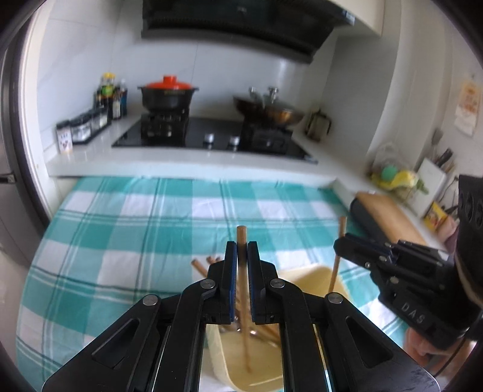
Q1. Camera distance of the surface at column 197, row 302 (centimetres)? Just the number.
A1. 6.6

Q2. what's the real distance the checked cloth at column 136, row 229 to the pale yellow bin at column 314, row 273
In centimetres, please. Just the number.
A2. 33.8

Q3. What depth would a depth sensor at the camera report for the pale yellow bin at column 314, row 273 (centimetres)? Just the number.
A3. 21.5

